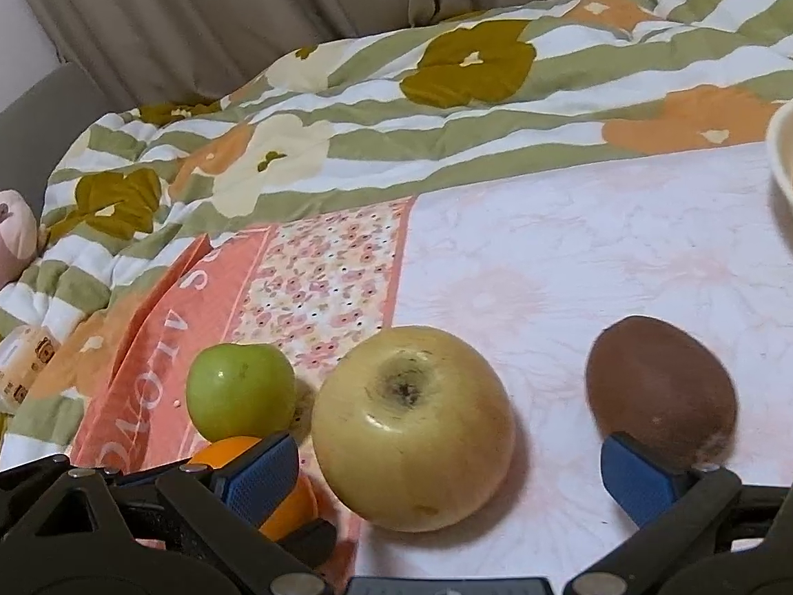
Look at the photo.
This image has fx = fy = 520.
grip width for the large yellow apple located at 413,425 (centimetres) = 6.8
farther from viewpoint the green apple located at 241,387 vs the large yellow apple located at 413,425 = green apple
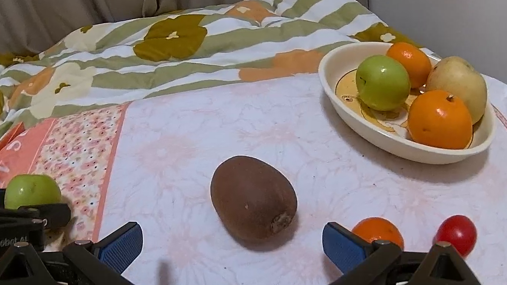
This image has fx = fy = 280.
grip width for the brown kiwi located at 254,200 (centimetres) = 4.8
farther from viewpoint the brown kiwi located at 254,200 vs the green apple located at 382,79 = green apple
